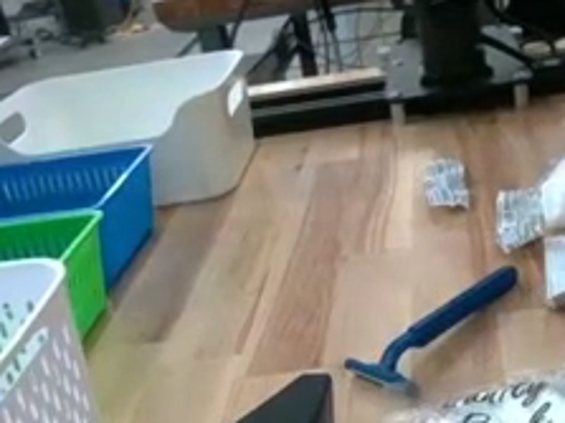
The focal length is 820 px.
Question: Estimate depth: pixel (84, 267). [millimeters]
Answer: Approximately 465 mm.

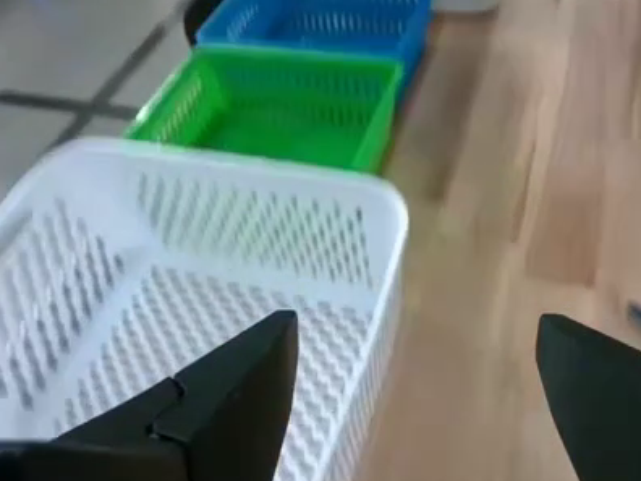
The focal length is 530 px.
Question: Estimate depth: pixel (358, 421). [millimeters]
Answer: Approximately 206 mm.

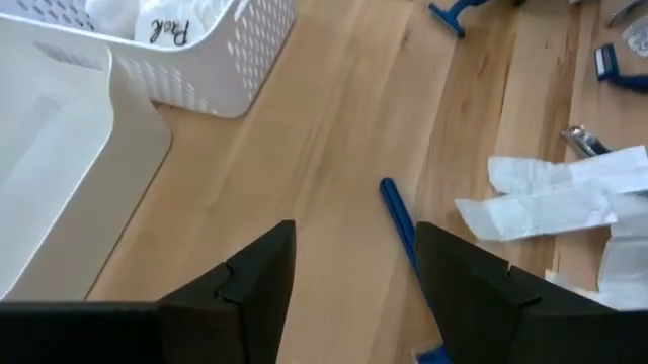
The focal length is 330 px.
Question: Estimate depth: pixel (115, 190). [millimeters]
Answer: Approximately 217 mm.

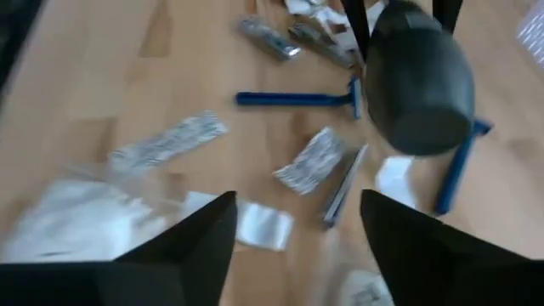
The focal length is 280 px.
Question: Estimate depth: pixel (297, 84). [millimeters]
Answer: Approximately 271 mm.

